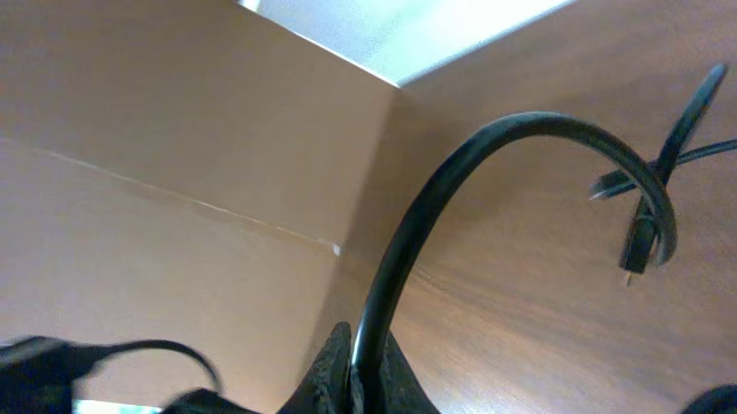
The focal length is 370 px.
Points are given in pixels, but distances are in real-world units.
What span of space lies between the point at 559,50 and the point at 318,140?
51.3 centimetres

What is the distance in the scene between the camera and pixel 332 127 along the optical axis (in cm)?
85.4

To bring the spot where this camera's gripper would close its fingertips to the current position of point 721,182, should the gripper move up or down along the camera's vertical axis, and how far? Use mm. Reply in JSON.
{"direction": "up", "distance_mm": 53}

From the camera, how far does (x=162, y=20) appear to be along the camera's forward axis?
71.6 cm

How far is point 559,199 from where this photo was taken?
1.313 feet

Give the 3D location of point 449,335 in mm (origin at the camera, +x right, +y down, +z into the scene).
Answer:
(107, 164, 473)

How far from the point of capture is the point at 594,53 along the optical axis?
16.65 inches

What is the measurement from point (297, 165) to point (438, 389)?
0.539m

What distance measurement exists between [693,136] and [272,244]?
703 mm

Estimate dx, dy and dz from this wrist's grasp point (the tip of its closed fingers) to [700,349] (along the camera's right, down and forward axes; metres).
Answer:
(0.234, 0.065, 0.164)

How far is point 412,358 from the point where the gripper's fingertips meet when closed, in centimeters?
46.7

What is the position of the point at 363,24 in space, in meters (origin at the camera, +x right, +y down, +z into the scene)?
(-0.003, -0.341, 0.701)

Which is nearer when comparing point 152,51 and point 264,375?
point 152,51

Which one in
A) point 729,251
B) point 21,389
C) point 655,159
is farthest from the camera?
point 655,159

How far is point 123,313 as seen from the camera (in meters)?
0.702

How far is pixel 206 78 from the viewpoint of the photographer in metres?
0.748

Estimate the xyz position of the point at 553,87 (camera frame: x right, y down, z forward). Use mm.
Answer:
(234, -146, 461)

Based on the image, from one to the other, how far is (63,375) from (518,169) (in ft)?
1.510

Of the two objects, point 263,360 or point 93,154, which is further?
point 263,360

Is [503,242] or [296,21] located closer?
[503,242]

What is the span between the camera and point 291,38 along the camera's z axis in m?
0.814

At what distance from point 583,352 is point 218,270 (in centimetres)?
66.1

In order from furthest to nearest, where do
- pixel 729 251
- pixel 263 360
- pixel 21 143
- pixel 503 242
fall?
pixel 263 360, pixel 21 143, pixel 503 242, pixel 729 251

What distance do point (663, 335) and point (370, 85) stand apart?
75.2 centimetres

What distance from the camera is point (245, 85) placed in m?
0.778

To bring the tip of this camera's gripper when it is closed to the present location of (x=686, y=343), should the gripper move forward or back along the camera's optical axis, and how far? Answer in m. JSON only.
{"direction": "forward", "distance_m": 0.171}

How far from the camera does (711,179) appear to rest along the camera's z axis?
0.286m
